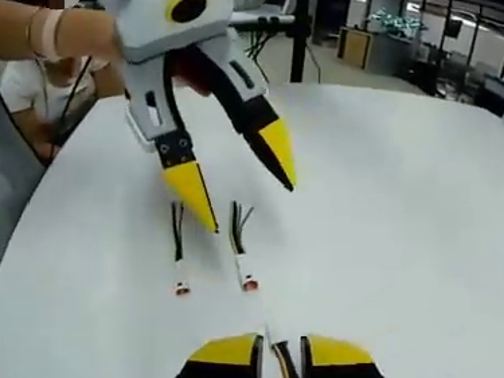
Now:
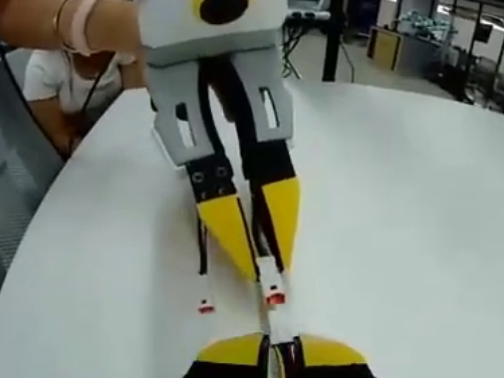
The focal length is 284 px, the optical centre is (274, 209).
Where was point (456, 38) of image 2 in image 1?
[426, 34]
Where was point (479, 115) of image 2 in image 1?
[450, 107]
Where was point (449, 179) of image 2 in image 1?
[415, 167]
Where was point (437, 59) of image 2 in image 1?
[407, 56]
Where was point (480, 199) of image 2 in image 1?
[447, 184]
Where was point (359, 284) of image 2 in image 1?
[328, 265]
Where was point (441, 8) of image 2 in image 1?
[411, 6]
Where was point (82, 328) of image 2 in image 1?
[69, 321]
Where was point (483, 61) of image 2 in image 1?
[454, 55]
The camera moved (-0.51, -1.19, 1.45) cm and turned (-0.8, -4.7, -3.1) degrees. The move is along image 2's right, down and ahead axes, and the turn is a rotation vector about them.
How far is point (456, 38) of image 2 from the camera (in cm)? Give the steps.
Same point in image 1: (426, 34)
Lens distortion: too large to triangulate
Depth by eye ≈ 355.5 cm
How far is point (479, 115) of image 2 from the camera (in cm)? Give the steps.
Same point in image 1: (450, 107)
Lens distortion: too large to triangulate
Depth by eye ≈ 60.0 cm
